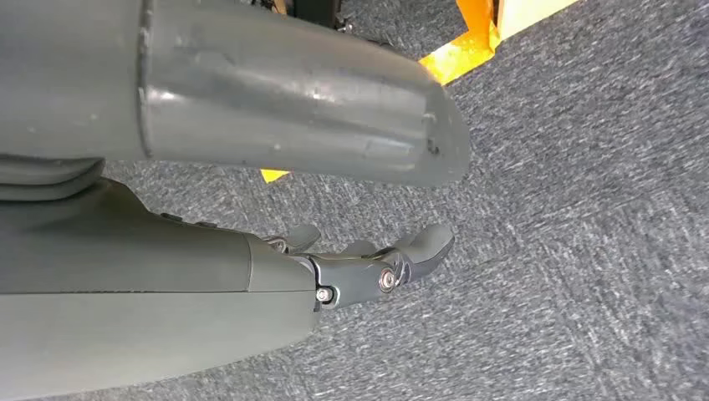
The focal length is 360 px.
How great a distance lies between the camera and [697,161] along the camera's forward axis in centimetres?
54.6

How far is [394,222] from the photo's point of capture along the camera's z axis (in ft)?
2.268

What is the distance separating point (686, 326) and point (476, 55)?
0.554 metres

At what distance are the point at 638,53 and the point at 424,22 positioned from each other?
13.49 inches

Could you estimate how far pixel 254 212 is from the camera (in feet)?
2.561

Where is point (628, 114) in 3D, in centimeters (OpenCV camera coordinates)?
(43.8, -14.4, 56.7)

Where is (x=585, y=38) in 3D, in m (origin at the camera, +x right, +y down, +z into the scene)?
(0.375, -0.270, 0.575)

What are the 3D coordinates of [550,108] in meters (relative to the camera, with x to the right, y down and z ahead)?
(0.330, -0.162, 0.598)

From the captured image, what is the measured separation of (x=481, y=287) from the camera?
653 millimetres

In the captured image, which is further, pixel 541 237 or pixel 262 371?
pixel 262 371

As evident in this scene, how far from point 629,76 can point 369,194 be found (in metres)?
0.466

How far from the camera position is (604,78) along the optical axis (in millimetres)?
572

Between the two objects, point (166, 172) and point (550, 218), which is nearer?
point (550, 218)

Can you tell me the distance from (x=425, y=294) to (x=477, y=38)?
471mm

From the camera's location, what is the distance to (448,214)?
66.0cm

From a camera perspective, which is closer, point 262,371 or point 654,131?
point 654,131

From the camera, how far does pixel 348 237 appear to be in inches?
28.37

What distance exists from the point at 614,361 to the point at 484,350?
0.679ft

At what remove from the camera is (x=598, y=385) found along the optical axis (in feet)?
1.993

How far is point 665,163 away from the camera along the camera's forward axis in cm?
55.8

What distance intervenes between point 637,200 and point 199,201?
2.774 feet
